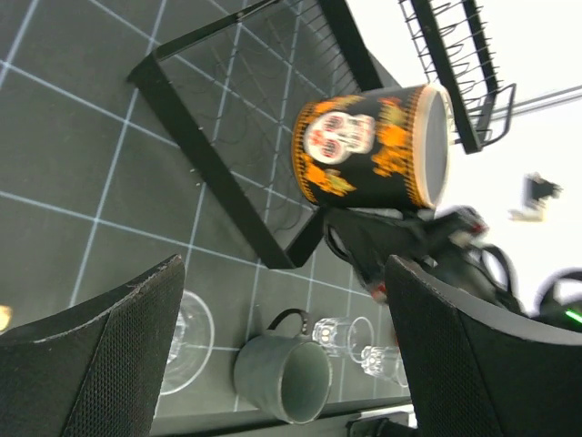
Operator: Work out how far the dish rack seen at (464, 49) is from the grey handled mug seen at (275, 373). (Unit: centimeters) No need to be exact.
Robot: about 53cm
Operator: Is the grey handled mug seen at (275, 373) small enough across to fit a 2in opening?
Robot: no
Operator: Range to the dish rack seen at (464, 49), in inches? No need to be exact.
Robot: about 21in
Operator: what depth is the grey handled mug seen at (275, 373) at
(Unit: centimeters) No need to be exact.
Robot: about 38cm
